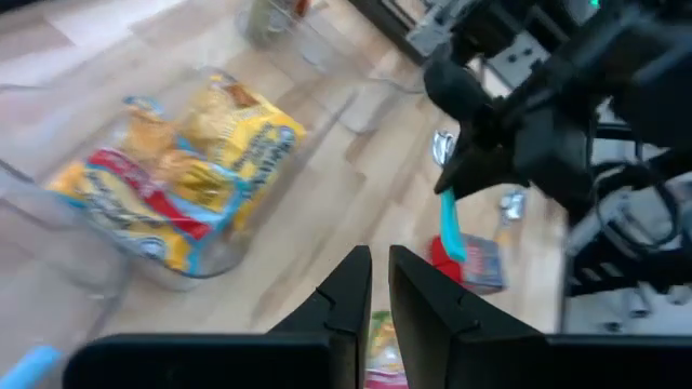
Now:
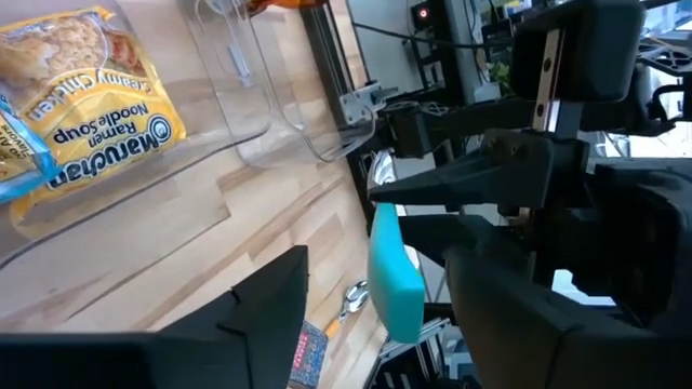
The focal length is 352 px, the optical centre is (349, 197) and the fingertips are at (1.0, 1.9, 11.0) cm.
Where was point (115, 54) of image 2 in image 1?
[236, 100]
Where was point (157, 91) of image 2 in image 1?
[271, 110]
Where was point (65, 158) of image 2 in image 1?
[246, 177]
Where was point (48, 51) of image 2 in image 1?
[204, 118]
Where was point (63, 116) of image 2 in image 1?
[231, 153]
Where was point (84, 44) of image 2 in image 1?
[218, 103]
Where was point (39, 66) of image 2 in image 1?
[205, 129]
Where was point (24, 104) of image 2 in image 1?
[210, 157]
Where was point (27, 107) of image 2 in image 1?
[212, 158]
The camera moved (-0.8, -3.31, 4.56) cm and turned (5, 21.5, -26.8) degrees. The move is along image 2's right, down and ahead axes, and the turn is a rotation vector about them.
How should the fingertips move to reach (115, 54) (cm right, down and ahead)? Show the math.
Match in image 1: (236, 100)
Lens distortion: small, but the shift is too small to rely on once the turn is undone
Estimated depth ≈ 25.0 cm
Right of the camera ≈ -16.9 cm
Down from the camera ≈ -10.3 cm
From the fingertips = (right, down, depth) − fingertips = (-16.9, -10.3, 25.0) − (1.0, 1.9, 11.0) = (-17.9, -12.2, 14.0) cm
If I closed now, would that point be between the fingertips? no
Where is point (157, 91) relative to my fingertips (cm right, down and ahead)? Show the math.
Match in image 1: (271, 110)
Lens distortion: small
Without the rotation = (271, 110) rotated by (-5, -21.5, 26.8) degrees = (172, 70)
Disparity in y = 70 − 91 = -21 px
Pixels from centre = 70 − 197 = -127 px
Depth = (focal length × move down − pixels from centre × move ahead) ÷ disparity = (352 × (-3.31) − (-127) × 4.56) ÷ (-21) = (-1165.12 − (-579.12)) ÷ (-21) = -586 ÷ (-21) = 27.9 cm
Right of the camera ≈ -15.4 cm
Down from the camera ≈ -8.5 cm
From the fingertips = (right, down, depth) − fingertips = (-15.4, -8.5, 27.9) − (1.0, 1.9, 11.0) = (-16.4, -10.4, 16.9) cm
If I closed now, would that point be between the fingertips? no
